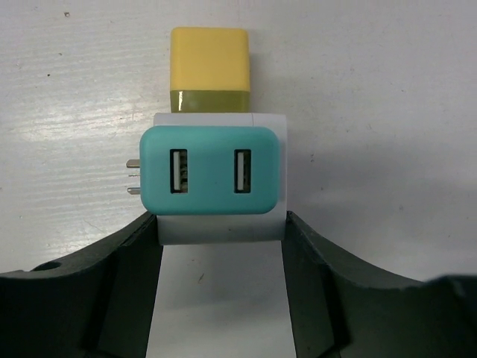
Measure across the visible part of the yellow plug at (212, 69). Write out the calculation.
Physical size: about 4.2 cm
Edge pixels: (170, 69), (250, 69)
Apparent size = 250 - 170 = 80 px
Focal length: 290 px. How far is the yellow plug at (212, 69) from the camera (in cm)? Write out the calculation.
Depth = focal length * physical size / apparent size = 290 * 4.2 / 80 = 15.2 cm
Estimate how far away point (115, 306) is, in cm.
8.6
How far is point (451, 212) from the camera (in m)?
0.209
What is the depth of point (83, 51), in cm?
17.1
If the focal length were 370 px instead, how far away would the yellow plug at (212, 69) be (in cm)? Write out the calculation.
Depth = focal length * physical size / apparent size = 370 * 4.2 / 80 = 19.4 cm
